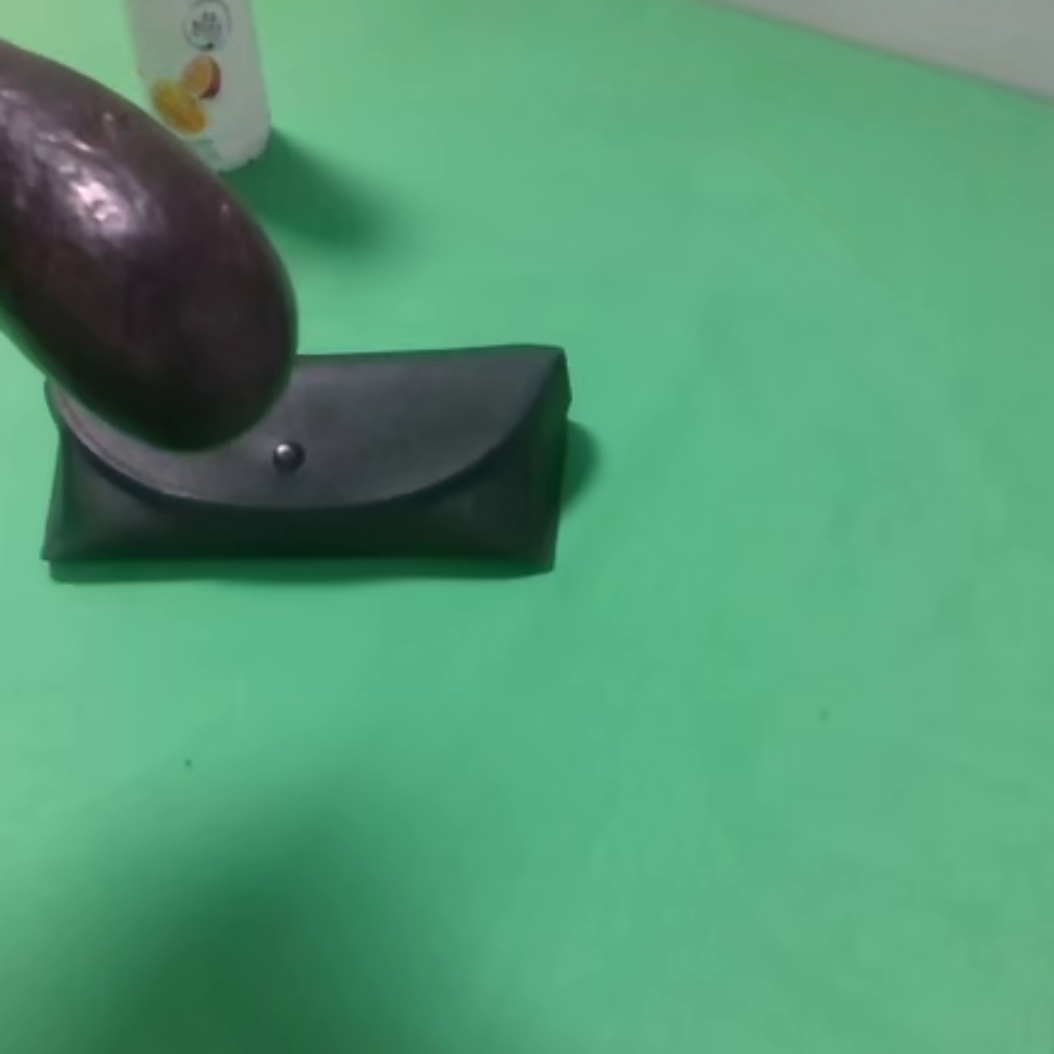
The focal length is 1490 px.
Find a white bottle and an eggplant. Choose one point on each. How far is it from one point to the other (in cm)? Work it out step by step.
White bottle: pixel (196, 50), depth ≈ 59.5 cm
Eggplant: pixel (103, 248), depth ≈ 23.1 cm
Offset across the image ≈ 16.4 cm
Depth offset = 59.5 - 23.1 = 36.4 cm
Distance = √(offset across the image² + depth offset²) = √(16.4² + 36.4²) = 39.9 cm
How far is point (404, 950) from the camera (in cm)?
39.5
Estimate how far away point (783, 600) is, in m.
0.465
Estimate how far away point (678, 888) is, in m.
0.402
